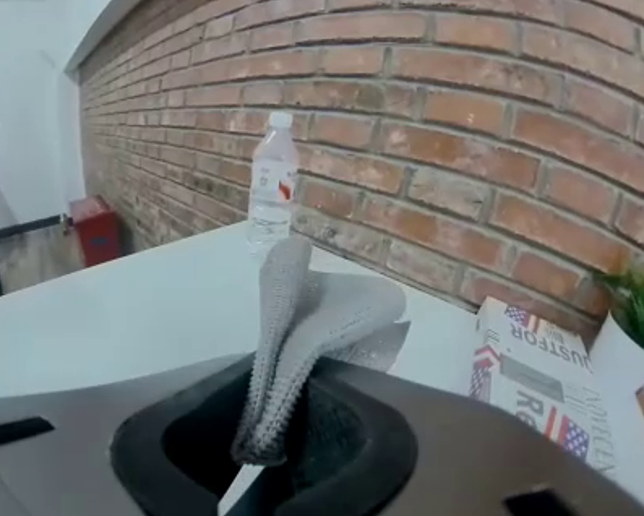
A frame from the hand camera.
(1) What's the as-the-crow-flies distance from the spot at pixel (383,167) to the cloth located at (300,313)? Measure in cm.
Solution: I'd say 33.1 centimetres.
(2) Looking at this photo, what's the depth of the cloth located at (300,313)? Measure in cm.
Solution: I'd estimate 10.5 centimetres.
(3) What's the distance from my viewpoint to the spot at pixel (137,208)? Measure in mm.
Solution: The depth is 914 millimetres.
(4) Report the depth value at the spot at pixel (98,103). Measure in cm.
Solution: 94.0 centimetres, roughly.
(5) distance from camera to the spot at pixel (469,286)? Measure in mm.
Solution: Somewhere near 365 millimetres.
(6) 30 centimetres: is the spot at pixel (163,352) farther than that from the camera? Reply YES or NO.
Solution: NO.
